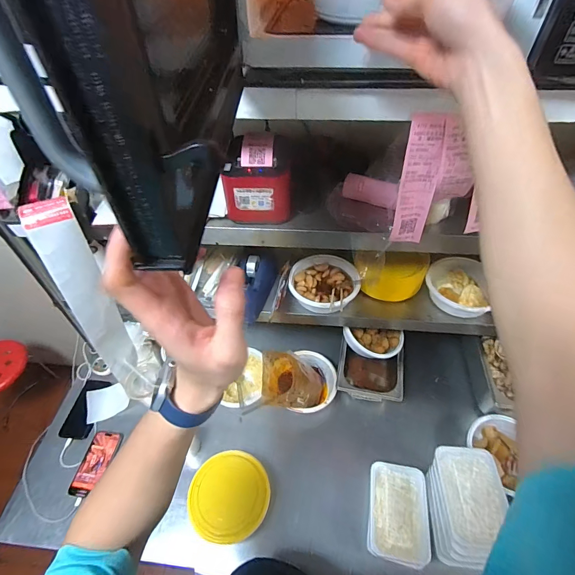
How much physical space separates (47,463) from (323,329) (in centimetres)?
77.1

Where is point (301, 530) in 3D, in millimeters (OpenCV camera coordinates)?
(32, 548, 775)

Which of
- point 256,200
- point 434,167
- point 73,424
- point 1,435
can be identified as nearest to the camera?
point 434,167

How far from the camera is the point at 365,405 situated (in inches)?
35.75

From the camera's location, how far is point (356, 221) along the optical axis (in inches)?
25.18

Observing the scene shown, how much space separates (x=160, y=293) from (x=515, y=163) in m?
0.278

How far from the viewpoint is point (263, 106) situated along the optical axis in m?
0.479

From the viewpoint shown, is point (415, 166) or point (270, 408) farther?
point (270, 408)

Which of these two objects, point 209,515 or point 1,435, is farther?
point 1,435

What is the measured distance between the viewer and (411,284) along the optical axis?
0.824 meters

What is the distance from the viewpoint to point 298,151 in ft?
2.604

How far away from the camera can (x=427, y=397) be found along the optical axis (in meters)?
0.947

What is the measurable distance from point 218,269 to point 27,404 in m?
1.449

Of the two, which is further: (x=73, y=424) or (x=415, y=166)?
(x=73, y=424)

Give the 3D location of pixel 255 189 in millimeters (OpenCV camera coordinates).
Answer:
(-56, -170, 597)

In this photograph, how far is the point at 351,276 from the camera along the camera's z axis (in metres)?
0.852

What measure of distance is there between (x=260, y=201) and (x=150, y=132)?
0.466 metres

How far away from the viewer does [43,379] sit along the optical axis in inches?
66.55

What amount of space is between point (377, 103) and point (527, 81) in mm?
236

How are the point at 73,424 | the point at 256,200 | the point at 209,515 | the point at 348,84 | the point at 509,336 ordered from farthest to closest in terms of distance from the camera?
the point at 73,424, the point at 209,515, the point at 256,200, the point at 348,84, the point at 509,336

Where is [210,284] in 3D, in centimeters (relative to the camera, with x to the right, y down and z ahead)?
(-19.8, -0.9, 87.8)

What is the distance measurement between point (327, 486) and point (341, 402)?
200 mm

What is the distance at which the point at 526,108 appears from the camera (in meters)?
0.256
